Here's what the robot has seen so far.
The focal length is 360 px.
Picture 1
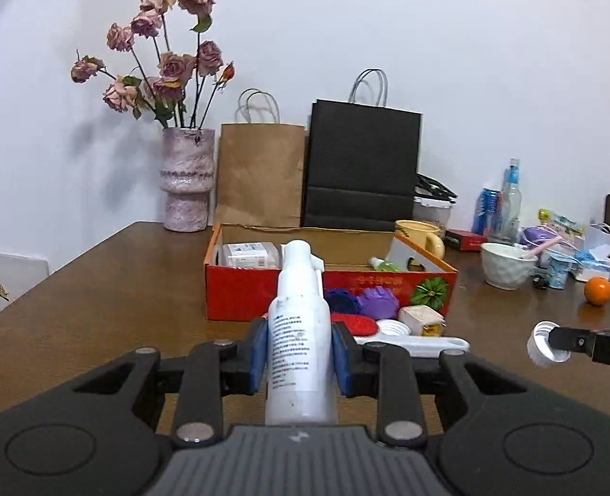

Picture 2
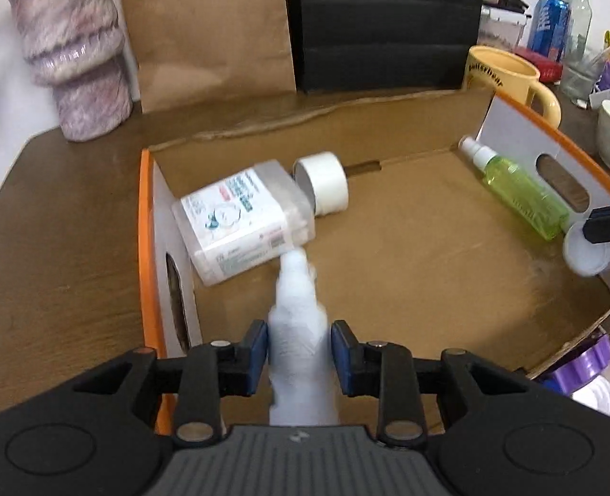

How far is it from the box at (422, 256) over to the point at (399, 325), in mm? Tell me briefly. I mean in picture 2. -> Approximately 60 millimetres.
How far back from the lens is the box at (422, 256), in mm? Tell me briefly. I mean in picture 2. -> It's about 249 millimetres away.
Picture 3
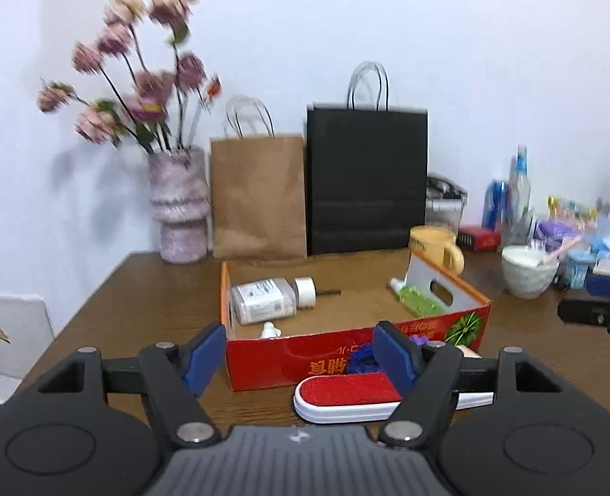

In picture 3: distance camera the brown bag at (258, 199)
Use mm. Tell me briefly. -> 754 millimetres, roughly.
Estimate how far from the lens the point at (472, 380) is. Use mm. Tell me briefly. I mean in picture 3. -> The camera is 92 millimetres from the point at (472, 380).
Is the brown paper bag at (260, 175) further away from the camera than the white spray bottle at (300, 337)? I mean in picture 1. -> yes
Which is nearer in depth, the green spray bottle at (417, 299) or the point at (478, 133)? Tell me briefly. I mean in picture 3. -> The green spray bottle at (417, 299) sits closer.
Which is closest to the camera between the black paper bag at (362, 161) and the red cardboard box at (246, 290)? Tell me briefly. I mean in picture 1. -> It's the red cardboard box.
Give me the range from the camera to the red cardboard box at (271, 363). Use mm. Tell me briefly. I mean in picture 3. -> It's about 359 millimetres away.
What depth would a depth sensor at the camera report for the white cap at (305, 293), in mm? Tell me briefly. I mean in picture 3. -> 534 millimetres from the camera.
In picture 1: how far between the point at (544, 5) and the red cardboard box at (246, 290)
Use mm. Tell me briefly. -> Approximately 1240 millimetres.
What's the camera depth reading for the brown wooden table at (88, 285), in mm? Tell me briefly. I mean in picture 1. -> The camera is 460 millimetres from the brown wooden table at (88, 285).
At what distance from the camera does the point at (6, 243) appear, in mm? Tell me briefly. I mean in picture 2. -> Somewhere near 275 millimetres.
